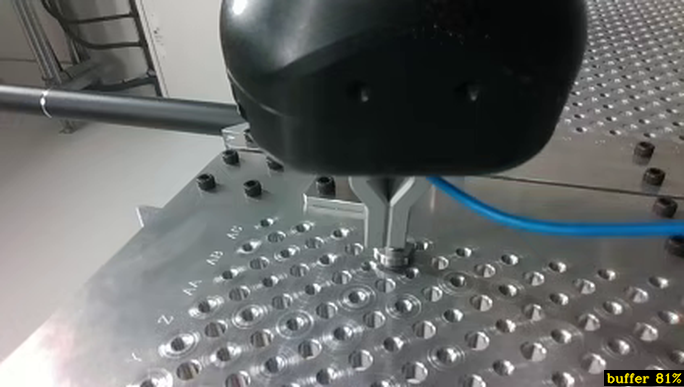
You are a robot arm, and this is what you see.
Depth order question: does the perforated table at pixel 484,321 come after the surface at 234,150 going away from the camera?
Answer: Nope.
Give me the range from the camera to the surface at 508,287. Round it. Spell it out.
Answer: Twenty-one centimetres.
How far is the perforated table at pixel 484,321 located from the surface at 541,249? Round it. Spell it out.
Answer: Five centimetres.
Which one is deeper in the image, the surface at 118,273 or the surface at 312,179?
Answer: The surface at 312,179.
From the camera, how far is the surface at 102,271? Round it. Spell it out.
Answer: Twenty-three centimetres.
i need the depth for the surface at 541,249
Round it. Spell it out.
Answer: Twenty-three centimetres.
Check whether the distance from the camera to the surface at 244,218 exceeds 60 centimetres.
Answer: Nope.
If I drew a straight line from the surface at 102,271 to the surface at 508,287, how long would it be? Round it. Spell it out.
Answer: Eighteen centimetres.
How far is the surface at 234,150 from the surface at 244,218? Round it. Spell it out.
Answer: Seven centimetres.
